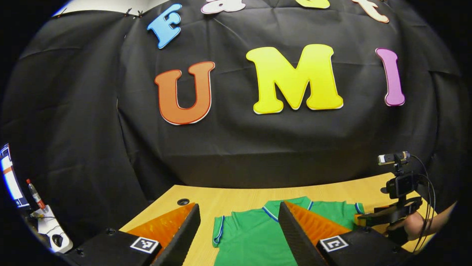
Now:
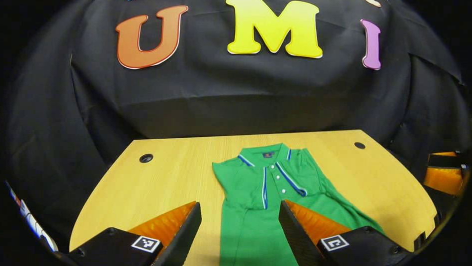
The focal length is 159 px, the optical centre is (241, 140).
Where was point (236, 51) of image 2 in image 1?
[262, 111]
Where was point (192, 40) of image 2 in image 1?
[222, 99]
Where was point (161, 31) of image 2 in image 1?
[195, 89]
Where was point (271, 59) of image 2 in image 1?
[294, 116]
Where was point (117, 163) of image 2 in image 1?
[158, 201]
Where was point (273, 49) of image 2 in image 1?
[295, 106]
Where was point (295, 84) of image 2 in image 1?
[319, 138]
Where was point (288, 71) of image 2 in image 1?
[311, 127]
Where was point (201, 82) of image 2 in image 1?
[233, 141]
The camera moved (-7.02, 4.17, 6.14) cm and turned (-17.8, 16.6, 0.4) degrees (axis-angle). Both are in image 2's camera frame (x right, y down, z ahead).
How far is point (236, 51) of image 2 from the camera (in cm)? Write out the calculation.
Same point in image 1: (262, 111)
Lens distortion: too large to triangulate
Estimated depth ≈ 46.2 cm
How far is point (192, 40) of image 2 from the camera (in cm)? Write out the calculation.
Same point in image 1: (222, 99)
Lens distortion: too large to triangulate
Estimated depth ≈ 42.2 cm
